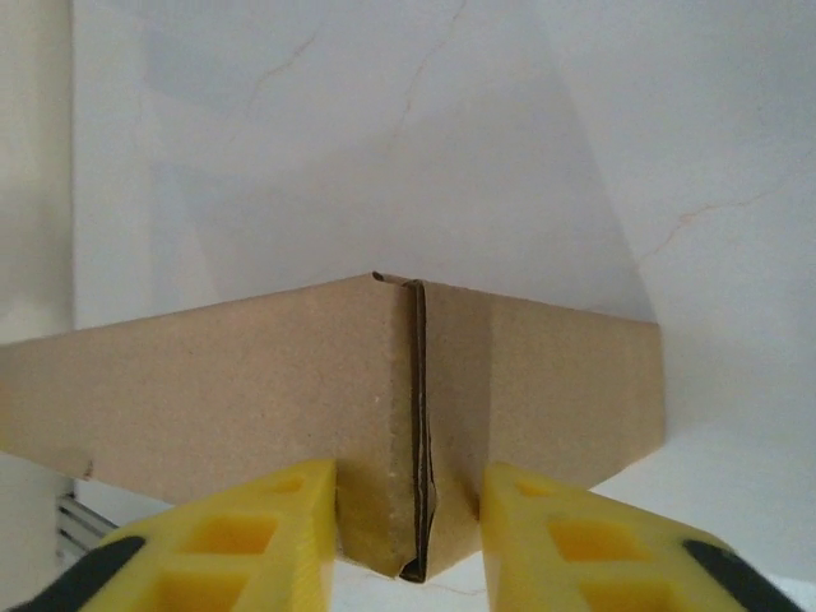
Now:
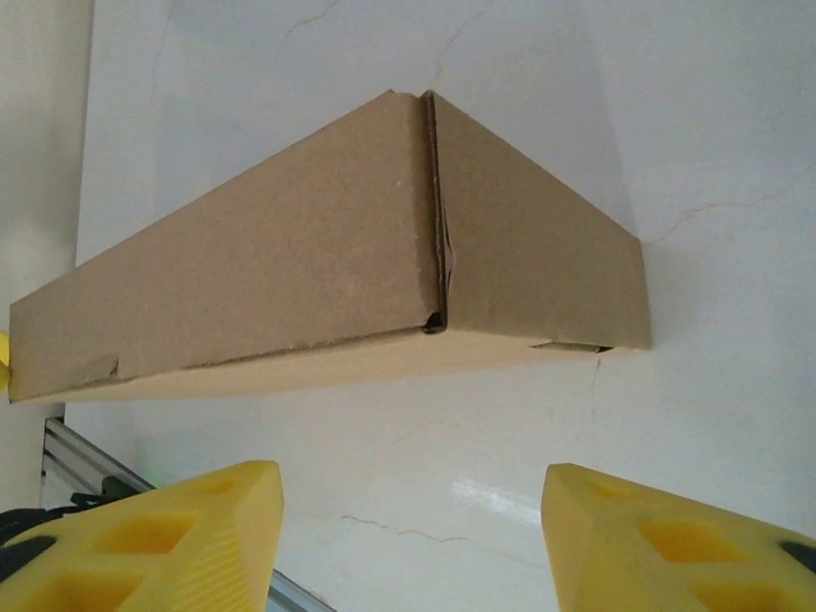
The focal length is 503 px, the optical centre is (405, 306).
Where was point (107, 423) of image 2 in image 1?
[118, 494]
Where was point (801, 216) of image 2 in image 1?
[803, 209]
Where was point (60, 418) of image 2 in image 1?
[72, 495]
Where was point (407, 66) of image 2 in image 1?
[377, 102]
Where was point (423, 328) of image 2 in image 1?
moved
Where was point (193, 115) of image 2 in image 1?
[174, 174]
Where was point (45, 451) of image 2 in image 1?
[61, 531]
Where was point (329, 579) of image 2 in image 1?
out of view
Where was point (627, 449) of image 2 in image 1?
[653, 477]
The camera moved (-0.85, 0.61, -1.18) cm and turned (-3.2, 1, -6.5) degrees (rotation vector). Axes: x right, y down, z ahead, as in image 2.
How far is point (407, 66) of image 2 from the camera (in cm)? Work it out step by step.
In image 1: (377, 102)
Lens distortion: small
Without the rotation = (377, 102) rotated by (3.2, -1, 6.5) degrees = (393, 66)
Parallax in x = 393 - 407 = -14 px
Pixels from centre = 393 - 405 = -12 px
Depth = (focal length · move right - pixels from centre · move ahead) / parallax = (503 · (-0.85) - (-12) · (-1.18)) / (-14) = (-427.55 - 14.16) / (-14) = -441.71 / (-14) = 31.6 cm
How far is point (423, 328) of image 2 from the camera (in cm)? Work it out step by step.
In image 1: it moved, so can't triangulate
Depth ≈ 9.6 cm
